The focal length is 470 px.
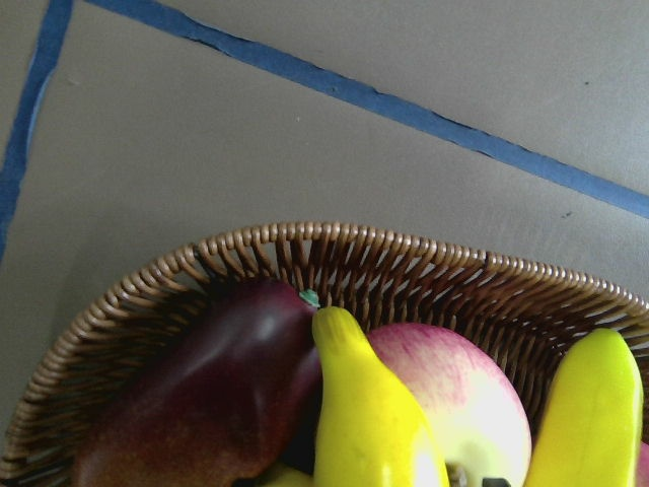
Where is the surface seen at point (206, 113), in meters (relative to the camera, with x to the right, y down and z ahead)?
(-0.051, -0.055, 0.199)

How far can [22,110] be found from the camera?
19.0 cm

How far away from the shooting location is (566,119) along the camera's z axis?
220mm

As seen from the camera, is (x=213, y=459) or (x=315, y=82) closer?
(x=213, y=459)

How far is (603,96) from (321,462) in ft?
0.679

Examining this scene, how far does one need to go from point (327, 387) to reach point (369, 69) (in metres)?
0.136

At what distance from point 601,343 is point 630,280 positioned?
6.8 cm

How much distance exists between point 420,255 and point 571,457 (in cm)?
8.7

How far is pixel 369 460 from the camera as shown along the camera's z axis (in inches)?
4.69

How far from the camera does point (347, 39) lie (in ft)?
0.661

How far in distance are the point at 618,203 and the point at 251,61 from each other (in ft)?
0.616

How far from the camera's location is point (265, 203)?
209mm

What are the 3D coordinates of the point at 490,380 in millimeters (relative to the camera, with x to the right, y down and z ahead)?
(58, 49, 166)

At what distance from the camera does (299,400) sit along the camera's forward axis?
0.165m

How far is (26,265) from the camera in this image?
200 mm

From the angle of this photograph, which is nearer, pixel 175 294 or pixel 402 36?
pixel 175 294

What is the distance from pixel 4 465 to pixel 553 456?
0.647ft

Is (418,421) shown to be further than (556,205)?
No

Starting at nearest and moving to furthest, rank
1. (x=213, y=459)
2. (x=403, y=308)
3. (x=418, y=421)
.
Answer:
(x=418, y=421) → (x=213, y=459) → (x=403, y=308)

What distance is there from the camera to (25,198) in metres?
0.195

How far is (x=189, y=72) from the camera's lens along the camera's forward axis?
196 mm

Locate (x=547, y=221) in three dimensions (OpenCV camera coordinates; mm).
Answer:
(108, -10, 228)

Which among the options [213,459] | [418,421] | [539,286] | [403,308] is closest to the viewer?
[418,421]
